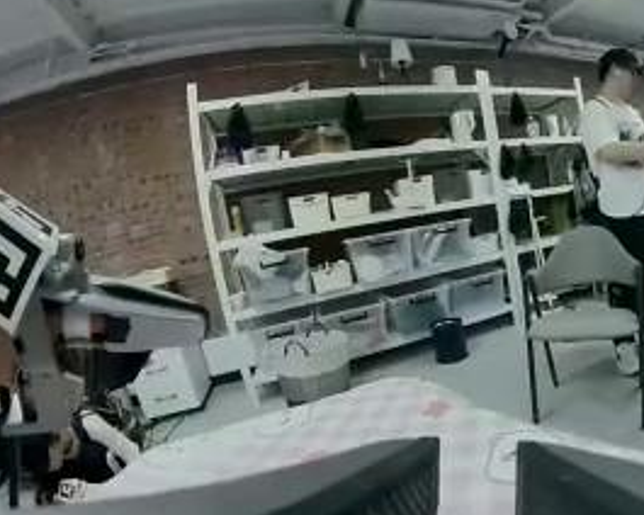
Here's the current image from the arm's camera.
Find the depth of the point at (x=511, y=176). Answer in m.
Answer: 2.47 m
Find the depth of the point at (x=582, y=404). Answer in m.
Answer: 1.26 m
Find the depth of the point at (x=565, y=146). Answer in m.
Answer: 2.76 m
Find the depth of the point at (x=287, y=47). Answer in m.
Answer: 2.98 m
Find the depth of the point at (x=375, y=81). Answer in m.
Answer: 3.00 m
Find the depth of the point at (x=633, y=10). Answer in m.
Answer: 2.45 m
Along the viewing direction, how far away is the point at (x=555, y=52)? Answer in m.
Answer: 2.89 m
